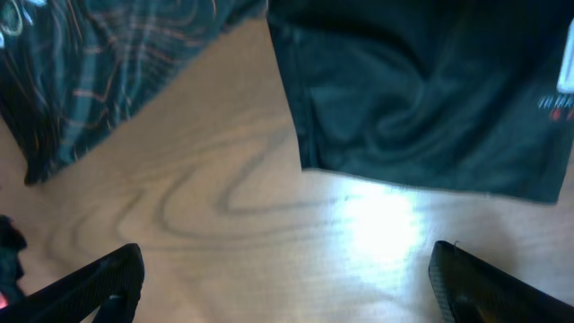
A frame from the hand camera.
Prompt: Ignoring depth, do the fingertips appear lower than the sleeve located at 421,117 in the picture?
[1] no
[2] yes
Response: [2] yes

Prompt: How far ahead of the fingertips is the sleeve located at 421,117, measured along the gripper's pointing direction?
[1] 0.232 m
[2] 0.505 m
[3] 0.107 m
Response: [3] 0.107 m

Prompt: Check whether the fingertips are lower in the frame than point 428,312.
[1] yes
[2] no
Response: [2] no

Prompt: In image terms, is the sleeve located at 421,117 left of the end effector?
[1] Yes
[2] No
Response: [2] No

